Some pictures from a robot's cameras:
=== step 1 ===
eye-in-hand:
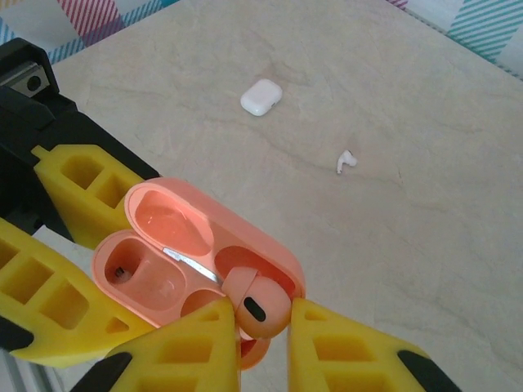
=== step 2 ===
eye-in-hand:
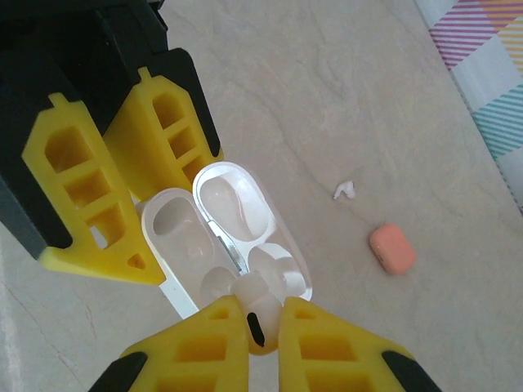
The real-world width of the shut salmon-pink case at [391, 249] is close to 4.4 cm.
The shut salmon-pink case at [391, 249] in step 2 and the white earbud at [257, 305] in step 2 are 34.7 cm apart.
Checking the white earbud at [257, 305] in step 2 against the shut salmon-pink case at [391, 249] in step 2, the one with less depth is the white earbud.
